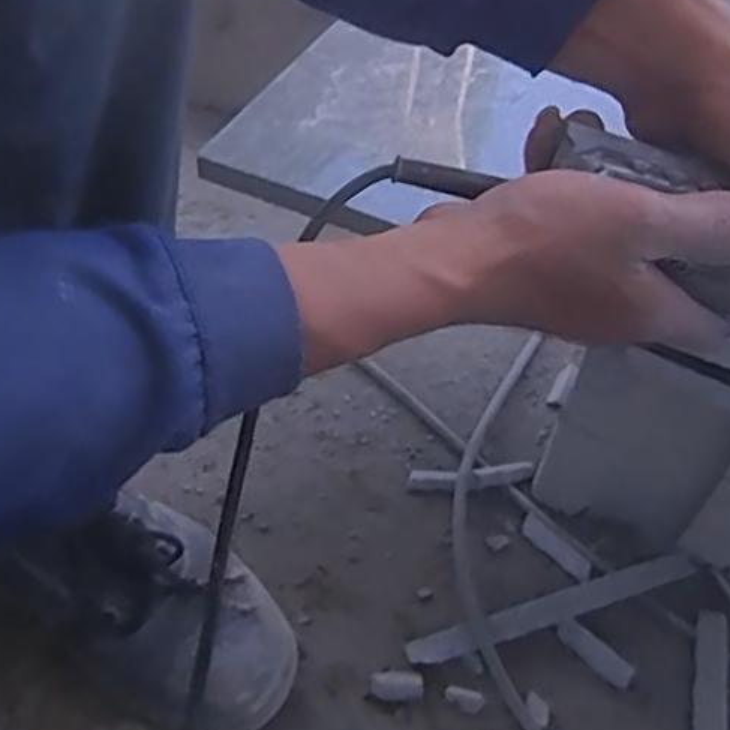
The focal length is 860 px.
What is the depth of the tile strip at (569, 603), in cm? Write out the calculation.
Edges: (407, 661), (697, 563)
Physical span: about 20.4 cm
Span in the image = sqrt((697 - 407)^2 + (661 - 563)^2) = 306 px
Depth = focal length * physical span / span in the image = 860 * 20.4 / 306 = 57.3 cm
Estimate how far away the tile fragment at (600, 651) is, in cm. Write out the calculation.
Edges: (561, 624), (630, 685)
Physical span: about 6.0 cm
Span in the image = sqrt((630 - 561)^2 + (685 - 624)^2) = 92 px
Depth = focal length * physical span / span in the image = 860 * 6.0 / 92 = 56.1 cm
